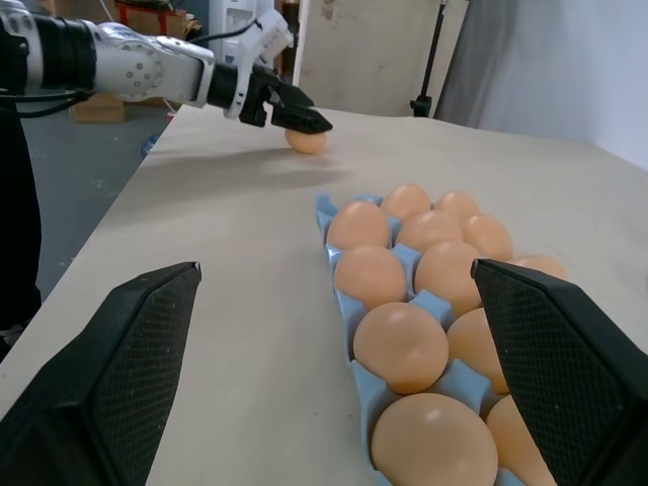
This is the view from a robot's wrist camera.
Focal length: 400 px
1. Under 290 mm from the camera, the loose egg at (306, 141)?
no
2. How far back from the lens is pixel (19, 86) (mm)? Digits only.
321
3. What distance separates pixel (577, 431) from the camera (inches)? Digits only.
2.5
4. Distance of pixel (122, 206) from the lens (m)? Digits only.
0.359
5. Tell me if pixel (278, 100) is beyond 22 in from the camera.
no
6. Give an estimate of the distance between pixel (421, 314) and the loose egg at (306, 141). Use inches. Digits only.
13.1
